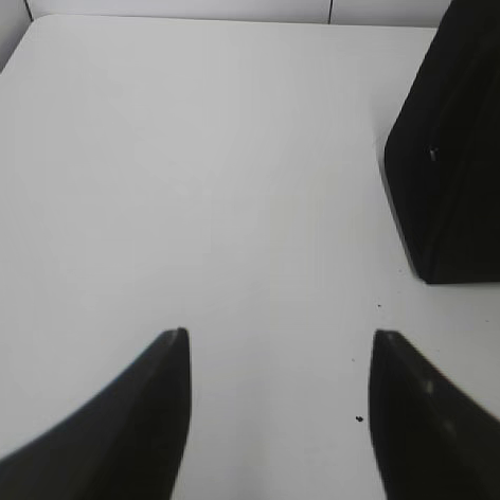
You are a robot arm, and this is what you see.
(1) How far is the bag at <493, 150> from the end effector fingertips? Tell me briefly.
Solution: 28.6cm.
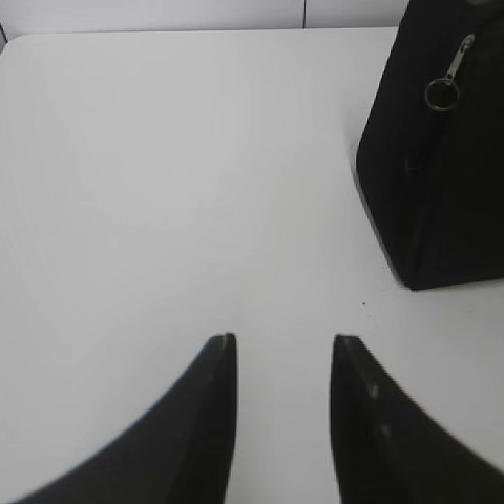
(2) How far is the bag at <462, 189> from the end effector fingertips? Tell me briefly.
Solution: 28.8cm.
